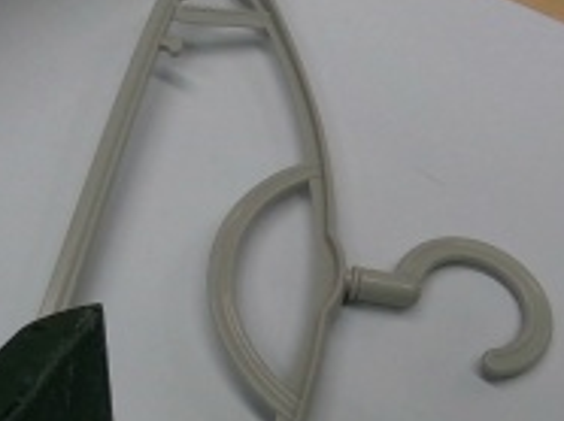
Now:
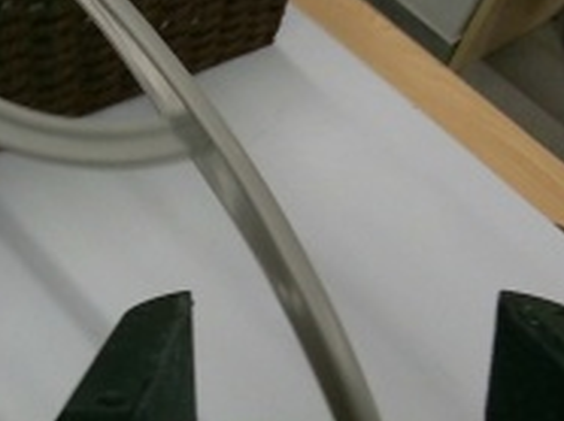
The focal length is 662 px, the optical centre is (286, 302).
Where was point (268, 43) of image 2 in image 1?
out of view
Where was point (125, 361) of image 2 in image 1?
on the gripper
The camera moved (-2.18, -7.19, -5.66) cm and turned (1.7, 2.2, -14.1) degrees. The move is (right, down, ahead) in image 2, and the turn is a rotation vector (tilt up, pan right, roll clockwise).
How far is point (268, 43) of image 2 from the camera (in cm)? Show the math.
Match in image 1: out of view, so can't triangulate
Estimated depth: about 47.3 cm
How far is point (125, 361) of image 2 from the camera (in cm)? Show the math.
Match in image 1: it moves with the camera, so can't triangulate
Estimated depth: about 8.5 cm
